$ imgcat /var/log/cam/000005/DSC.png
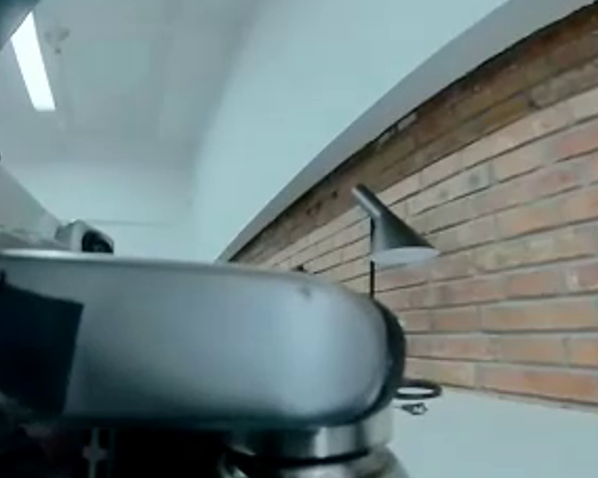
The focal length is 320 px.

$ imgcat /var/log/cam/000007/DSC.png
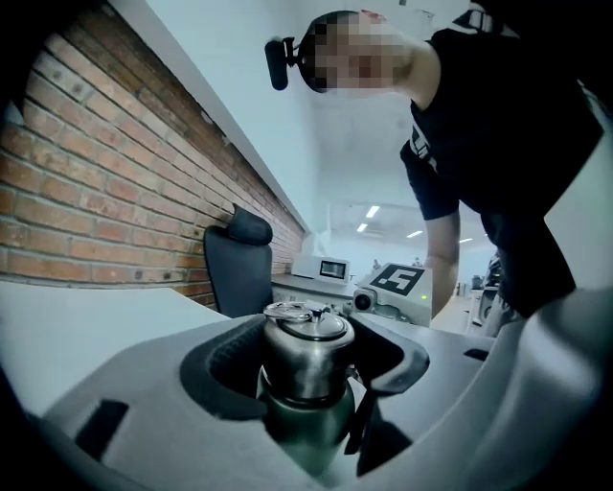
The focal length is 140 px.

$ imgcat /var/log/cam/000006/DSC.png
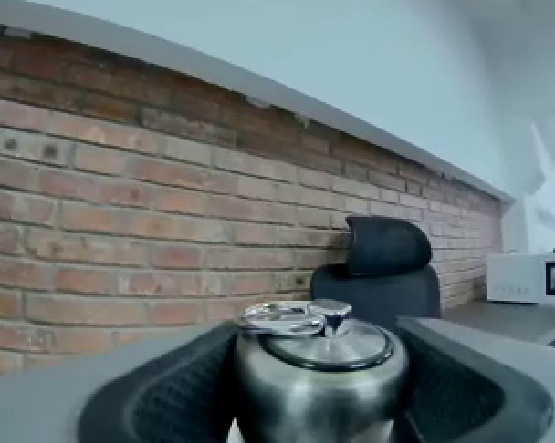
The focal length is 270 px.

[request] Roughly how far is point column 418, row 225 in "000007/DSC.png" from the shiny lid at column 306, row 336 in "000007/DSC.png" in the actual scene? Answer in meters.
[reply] 4.44 m
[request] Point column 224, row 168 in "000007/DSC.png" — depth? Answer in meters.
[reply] 0.63 m
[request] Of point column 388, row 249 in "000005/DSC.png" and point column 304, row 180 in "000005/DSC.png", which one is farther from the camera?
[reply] point column 304, row 180 in "000005/DSC.png"
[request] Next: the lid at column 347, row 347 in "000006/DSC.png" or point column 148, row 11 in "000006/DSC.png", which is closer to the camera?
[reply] the lid at column 347, row 347 in "000006/DSC.png"
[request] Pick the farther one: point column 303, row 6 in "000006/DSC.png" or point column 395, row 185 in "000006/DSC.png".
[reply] point column 395, row 185 in "000006/DSC.png"
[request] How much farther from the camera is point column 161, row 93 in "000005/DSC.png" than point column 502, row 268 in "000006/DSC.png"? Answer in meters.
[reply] 2.04 m
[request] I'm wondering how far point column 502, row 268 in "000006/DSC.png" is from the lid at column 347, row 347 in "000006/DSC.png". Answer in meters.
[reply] 1.67 m
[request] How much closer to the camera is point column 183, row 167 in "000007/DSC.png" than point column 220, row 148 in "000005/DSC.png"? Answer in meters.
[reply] 2.08 m
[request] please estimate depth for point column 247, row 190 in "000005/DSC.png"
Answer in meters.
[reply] 1.69 m
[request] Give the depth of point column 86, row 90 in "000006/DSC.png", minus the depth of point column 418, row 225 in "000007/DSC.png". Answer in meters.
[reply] -2.81 m
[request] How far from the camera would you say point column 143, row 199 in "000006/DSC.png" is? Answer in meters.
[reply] 0.57 m
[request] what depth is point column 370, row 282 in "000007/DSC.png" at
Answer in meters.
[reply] 0.17 m
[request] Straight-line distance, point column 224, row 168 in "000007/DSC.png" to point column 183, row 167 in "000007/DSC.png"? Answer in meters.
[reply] 0.24 m
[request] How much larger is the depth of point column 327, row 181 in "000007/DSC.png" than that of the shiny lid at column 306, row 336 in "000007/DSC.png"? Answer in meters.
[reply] 2.55 m
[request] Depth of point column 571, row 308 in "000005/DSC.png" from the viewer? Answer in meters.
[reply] 0.43 m
